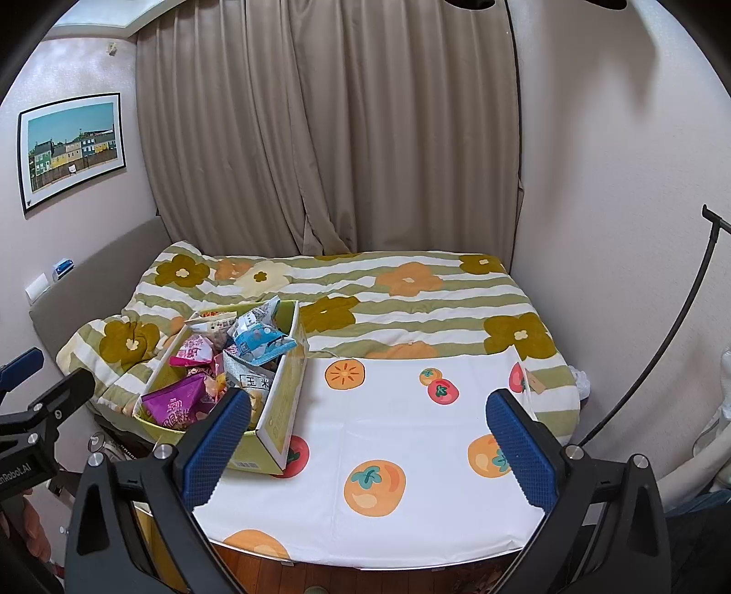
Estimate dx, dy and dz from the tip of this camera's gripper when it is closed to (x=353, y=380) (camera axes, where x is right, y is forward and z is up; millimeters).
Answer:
(-22, 379, -88)

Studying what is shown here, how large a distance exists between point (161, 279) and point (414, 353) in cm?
116.0

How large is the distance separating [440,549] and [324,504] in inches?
6.66

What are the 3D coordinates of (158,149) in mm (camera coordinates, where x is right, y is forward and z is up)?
(-1179, 1068, 934)

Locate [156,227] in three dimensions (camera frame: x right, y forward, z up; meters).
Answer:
(-1.208, 1.239, 0.497)

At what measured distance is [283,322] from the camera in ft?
1.789

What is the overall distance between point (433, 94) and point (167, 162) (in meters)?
1.471

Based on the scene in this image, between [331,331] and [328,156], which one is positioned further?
[328,156]

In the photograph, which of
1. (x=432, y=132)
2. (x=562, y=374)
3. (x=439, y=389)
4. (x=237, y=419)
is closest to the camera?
(x=237, y=419)

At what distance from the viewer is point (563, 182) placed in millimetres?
792

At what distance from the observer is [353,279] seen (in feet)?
3.849

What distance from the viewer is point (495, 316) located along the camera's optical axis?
2.962 ft

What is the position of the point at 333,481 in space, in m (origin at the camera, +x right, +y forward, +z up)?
(-0.045, 0.349, -0.241)

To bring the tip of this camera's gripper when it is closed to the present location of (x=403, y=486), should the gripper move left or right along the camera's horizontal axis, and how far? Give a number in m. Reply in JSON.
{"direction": "right", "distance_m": 0.053}

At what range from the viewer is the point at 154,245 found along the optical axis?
1.215 m

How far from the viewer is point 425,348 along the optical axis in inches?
32.13

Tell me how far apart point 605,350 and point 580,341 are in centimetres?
14.4

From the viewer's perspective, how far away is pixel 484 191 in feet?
4.014

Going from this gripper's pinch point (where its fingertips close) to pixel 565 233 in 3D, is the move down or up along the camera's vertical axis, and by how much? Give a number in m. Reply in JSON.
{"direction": "up", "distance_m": 0.343}

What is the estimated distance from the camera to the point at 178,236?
1.357 metres

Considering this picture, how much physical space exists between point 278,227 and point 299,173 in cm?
32.4

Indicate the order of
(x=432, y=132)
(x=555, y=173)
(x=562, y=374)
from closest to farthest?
(x=562, y=374) < (x=555, y=173) < (x=432, y=132)

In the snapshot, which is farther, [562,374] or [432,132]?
[432,132]

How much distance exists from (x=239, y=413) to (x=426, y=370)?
45.5 centimetres

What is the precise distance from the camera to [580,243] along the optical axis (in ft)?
2.487

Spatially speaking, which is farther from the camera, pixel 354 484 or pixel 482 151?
pixel 482 151

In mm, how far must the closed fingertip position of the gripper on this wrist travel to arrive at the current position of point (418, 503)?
298
